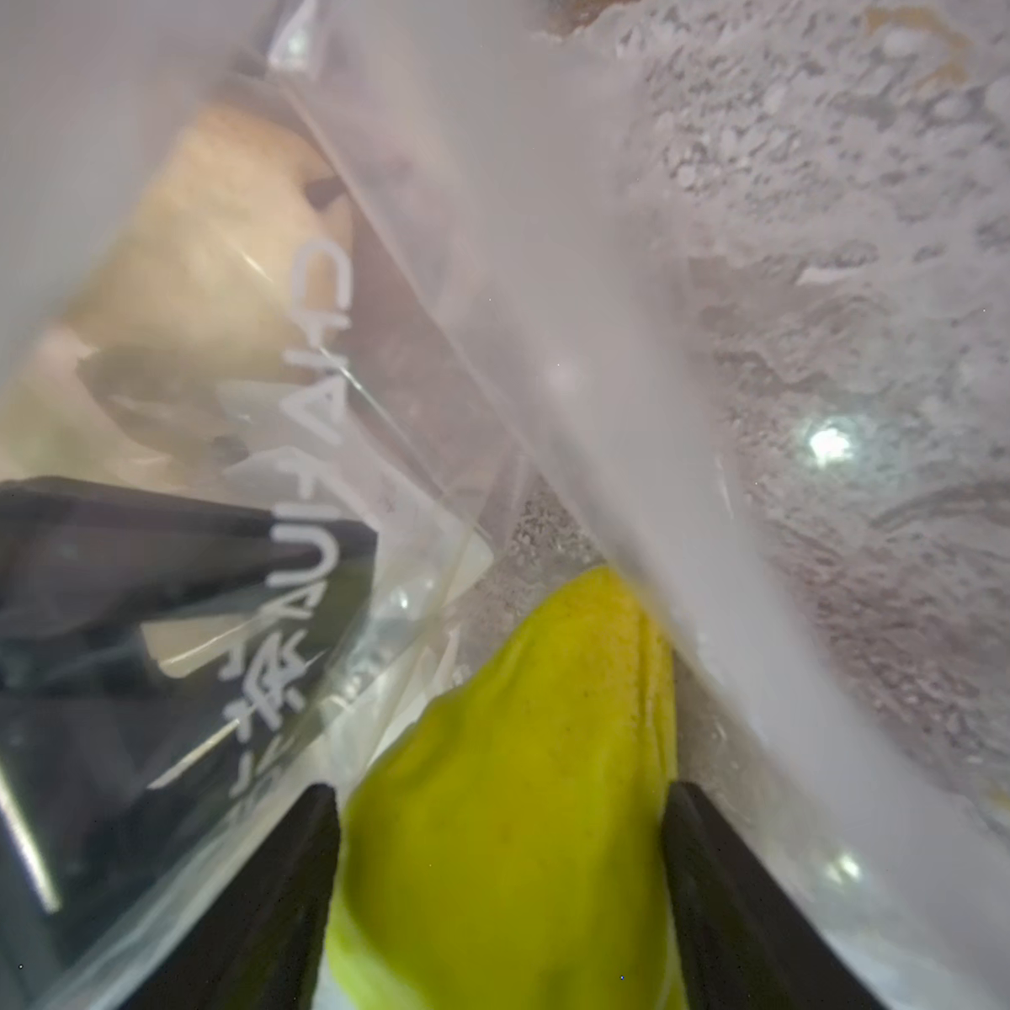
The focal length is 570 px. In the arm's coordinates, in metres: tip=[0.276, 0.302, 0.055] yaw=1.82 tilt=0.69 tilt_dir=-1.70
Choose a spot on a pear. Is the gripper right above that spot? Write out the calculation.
Pear: at (518, 788)
Going straight down, the gripper lands at: (498, 818)
Offset right in the image ≈ 0.005 m
Offset up in the image ≈ 0.008 m
Image right, in the arm's axes = (cos(yaw), sin(yaw)) = (cos(1.82), sin(1.82)) = (-0.247, 0.969)
Image up, in the arm's axes = (-sin(yaw), cos(yaw)) = (-0.969, -0.247)
Move = offset right × image right + offset up × image up = 0.005 × (-0.247, 0.969) + 0.008 × (-0.969, -0.247) = (-0.009, 0.003) m
New position = tip + move = (0.276, 0.302) + (-0.009, 0.003) = (0.267, 0.305) m
Distance to move = √((-0.009)² + 0.003²) = 0.009 m
Lined up (within 0.02 m)? 0.009 < 0.02, so yes
